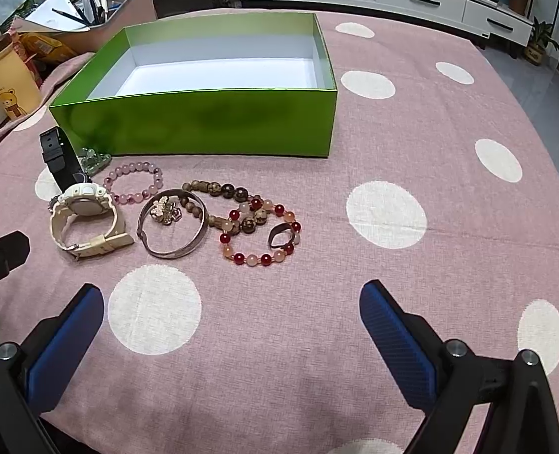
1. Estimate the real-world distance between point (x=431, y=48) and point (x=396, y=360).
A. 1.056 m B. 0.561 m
B
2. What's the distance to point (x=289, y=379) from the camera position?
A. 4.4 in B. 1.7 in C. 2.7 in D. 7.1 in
D
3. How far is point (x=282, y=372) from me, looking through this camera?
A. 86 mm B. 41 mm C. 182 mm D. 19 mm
C
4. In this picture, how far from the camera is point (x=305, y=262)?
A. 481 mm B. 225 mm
B
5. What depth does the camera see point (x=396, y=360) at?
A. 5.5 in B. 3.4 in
B
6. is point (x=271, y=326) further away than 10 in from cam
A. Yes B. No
B
